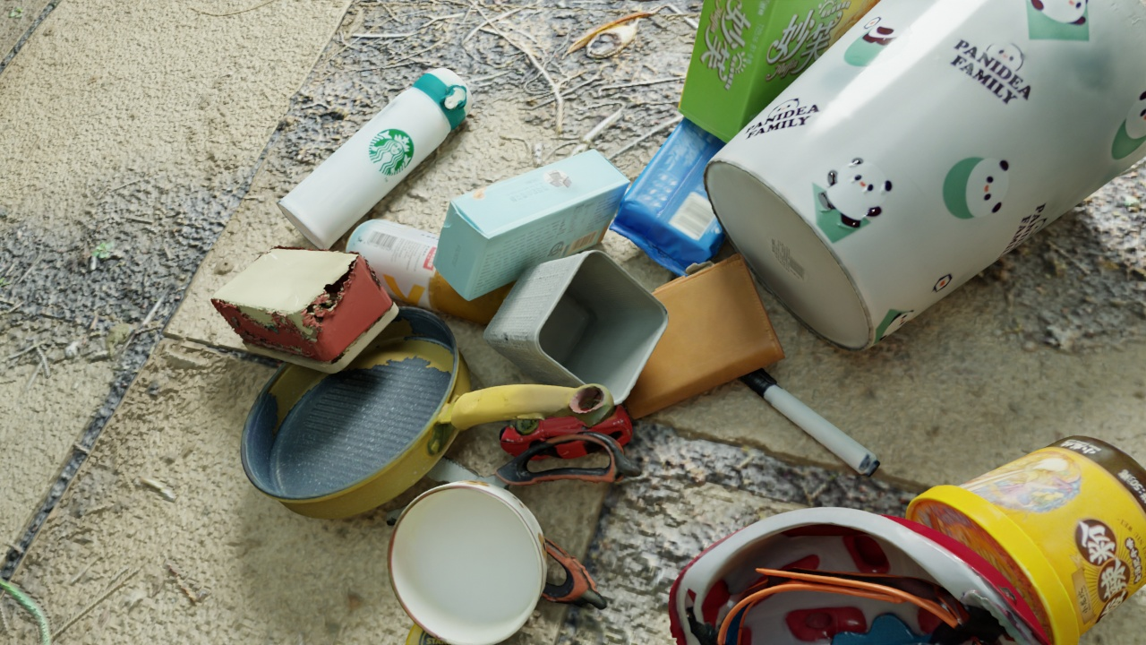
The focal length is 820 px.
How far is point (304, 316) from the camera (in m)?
0.68
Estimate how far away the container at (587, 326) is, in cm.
64.8
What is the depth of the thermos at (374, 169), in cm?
84.0
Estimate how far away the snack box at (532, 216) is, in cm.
69.8
